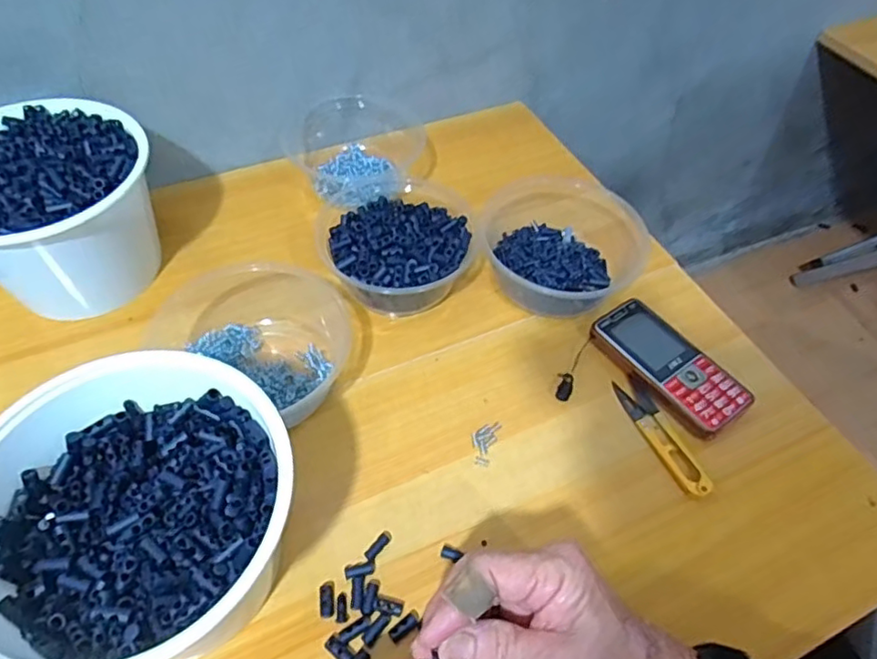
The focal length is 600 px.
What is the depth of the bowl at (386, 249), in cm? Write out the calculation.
Opposite edges: (318, 247), (476, 247)
True size ≈ 13.9 cm
Size in the image = 476 − 318 = 158 px
Distance = focal length × true size / size in the image = 600 × 13.9 / 158 = 52.8 cm
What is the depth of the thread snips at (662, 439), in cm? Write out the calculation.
Opposite edges: (615, 382), (698, 497)
True size ≈ 10.7 cm
Size in the image = √((698 − 615)² + (497 − 382)²) = 142 px
Distance = focal length × true size / size in the image = 600 × 10.7 / 142 = 45.2 cm
